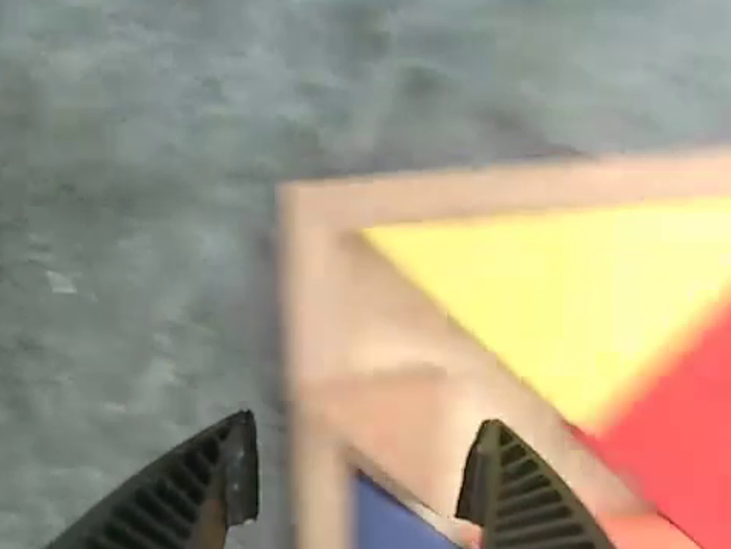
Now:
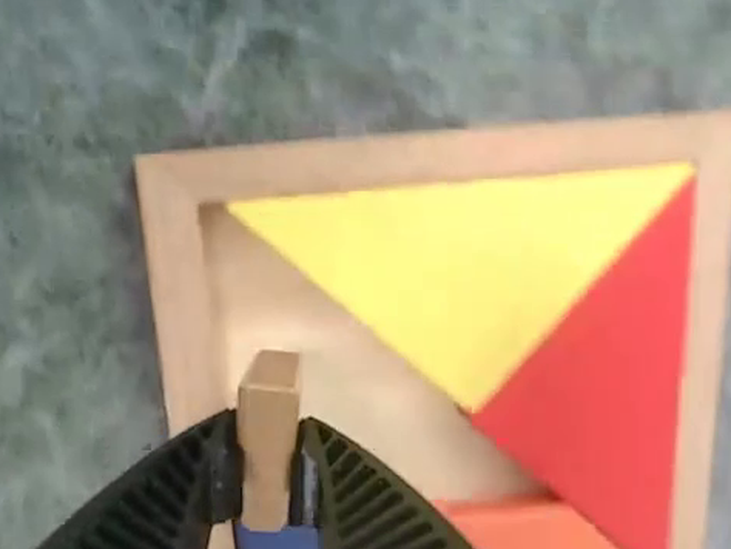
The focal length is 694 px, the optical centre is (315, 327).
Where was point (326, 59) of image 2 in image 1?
[462, 99]
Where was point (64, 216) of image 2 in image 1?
[211, 242]
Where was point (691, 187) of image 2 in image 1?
out of view
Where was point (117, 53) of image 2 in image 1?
[271, 91]
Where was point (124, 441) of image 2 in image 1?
hidden
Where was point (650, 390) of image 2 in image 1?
out of view
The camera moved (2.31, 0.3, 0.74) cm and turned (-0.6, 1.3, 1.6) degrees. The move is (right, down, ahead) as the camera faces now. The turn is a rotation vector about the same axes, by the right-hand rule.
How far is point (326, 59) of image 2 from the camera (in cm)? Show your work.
In image 1: (462, 99)
Lens distortion: small
Corrected for the turn = (462, 99) rotated by (0.6, -1.3, -1.6) degrees = (440, 88)
Shift in x = 440 - 326 = 114 px
Pixels from centre = 440 - 315 = 125 px
Depth = (focal length * move right - pixels from centre * move ahead) / shift = (694 * 2.31 - 125 * 0.74) / 114 = (1603.14 - 92.5) / 114 = 1510.64 / 114 = 13.3 cm
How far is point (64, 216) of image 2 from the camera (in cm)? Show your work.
In image 1: (211, 242)
Lens distortion: small
Corrected for the turn = (211, 242) rotated by (0.6, -1.3, -1.6) degrees = (192, 237)
Shift in x = 192 - 64 = 128 px
Pixels from centre = 192 - 315 = -123 px
Depth = (focal length * move right - pixels from centre * move ahead) / shift = (694 * 2.31 - (-123) * 0.74) / 128 = (1603.14 - (-91.02)) / 128 = 1694.16 / 128 = 13.2 cm
